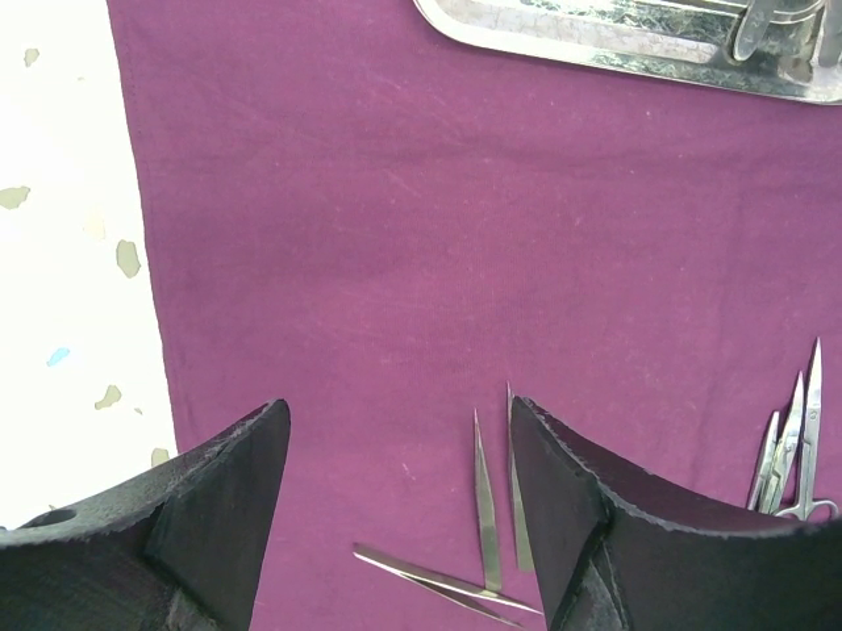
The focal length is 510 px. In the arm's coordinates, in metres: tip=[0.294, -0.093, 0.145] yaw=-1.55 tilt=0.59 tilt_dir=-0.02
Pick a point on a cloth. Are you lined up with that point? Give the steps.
Cloth: at (401, 220)
Spot straight below the gripper: (403, 303)
Offset right in the image ~ -0.001 m
Offset up in the image ~ 0.044 m
Image right, in the arm's axes = (cos(yaw), sin(yaw)) = (cos(-1.55), sin(-1.55)) = (0.021, -1.000)
Image up, in the arm's axes = (-sin(yaw), cos(yaw)) = (1.000, 0.021)
Move = offset right * image right + offset up * image up = -0.001 * (0.021, -1.000) + 0.044 * (1.000, 0.021) = (0.044, 0.002) m
Target = tip + move = (0.294, -0.093) + (0.044, 0.002) = (0.338, -0.091) m
Distance to move = sqrt(0.044**2 + 0.002**2) = 0.044 m
Lined up (within 0.02 m)? 0.044 >= 0.02, so no
